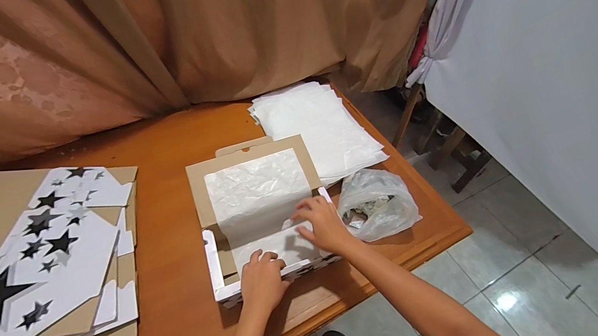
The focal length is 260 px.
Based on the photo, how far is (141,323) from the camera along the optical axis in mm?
524

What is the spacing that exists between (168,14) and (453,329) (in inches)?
34.31

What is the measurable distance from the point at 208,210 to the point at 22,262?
0.376 metres

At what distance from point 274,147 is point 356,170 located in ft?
0.748

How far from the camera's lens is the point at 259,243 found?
2.058ft

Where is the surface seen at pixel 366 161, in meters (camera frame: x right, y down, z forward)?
(0.184, -0.018, 0.708)

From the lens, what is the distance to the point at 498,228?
5.103ft

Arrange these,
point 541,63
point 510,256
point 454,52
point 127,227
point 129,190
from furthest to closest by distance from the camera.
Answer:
point 510,256 → point 454,52 → point 541,63 → point 129,190 → point 127,227

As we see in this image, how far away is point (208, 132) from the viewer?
86.2 centimetres

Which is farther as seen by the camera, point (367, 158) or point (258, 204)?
point (367, 158)

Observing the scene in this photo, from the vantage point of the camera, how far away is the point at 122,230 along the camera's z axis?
0.620 meters

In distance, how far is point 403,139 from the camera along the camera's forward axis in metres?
1.793

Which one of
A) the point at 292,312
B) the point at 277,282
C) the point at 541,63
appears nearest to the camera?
the point at 277,282

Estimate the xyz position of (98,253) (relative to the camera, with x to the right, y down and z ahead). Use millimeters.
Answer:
(-437, 187, 566)

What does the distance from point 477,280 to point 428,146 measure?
838mm

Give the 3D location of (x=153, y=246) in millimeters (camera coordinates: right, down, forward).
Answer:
(-351, 191, 624)

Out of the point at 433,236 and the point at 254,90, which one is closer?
the point at 433,236

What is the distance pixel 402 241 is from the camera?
0.633 metres

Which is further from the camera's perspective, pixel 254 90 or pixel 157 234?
pixel 254 90

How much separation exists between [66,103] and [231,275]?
66.2 centimetres

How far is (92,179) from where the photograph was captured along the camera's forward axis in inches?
27.42

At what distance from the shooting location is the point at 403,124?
1.179 meters

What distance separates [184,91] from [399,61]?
831 millimetres
